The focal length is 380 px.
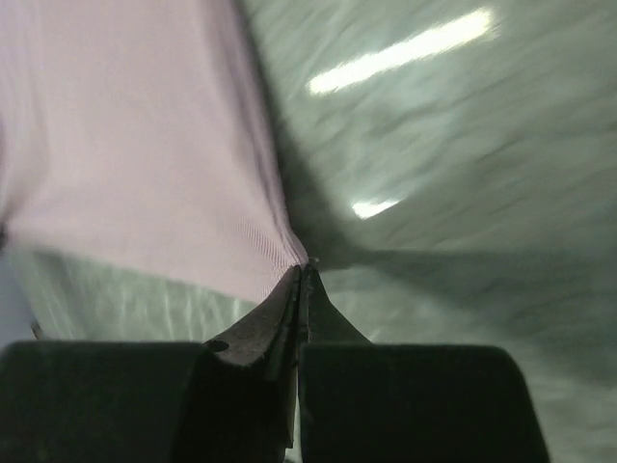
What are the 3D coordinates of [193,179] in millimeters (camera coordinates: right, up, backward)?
(-66, 27, -204)

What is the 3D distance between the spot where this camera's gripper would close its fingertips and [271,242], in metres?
0.04

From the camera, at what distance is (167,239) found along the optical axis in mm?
248

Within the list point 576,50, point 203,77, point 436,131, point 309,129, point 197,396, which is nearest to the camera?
point 197,396

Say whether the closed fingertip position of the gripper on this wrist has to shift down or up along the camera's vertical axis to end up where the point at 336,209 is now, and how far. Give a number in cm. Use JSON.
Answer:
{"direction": "up", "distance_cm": 2.7}

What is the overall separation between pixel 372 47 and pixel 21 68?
31.4 centimetres

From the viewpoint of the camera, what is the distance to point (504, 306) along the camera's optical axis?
4.93 inches

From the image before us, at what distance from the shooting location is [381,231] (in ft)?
0.47

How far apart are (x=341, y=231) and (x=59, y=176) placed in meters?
0.29

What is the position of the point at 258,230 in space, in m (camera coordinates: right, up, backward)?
(-0.028, 0.000, -0.183)

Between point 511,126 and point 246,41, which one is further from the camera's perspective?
point 246,41

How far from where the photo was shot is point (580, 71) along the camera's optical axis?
0.302 feet

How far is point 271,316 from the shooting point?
0.09 metres

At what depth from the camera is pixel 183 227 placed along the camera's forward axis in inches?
9.03

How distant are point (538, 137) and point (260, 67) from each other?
0.10 metres

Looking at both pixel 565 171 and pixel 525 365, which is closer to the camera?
pixel 565 171

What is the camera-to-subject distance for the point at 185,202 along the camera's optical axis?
0.713 ft

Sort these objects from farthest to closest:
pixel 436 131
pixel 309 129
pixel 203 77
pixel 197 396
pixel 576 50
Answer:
pixel 203 77 > pixel 309 129 > pixel 436 131 > pixel 576 50 > pixel 197 396

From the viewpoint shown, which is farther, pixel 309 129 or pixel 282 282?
pixel 309 129

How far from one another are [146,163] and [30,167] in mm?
213

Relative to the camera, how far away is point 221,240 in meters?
0.21

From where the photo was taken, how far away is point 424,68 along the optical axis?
0.374ft

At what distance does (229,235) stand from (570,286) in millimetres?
152

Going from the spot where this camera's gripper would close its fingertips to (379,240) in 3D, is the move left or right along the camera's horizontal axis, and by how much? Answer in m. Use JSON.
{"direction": "right", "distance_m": 0.030}

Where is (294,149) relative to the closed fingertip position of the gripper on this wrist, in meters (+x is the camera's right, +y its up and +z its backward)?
(-0.004, 0.051, -0.008)

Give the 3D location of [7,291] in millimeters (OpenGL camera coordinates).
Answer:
(-545, -109, -661)

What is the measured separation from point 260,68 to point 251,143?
31 millimetres
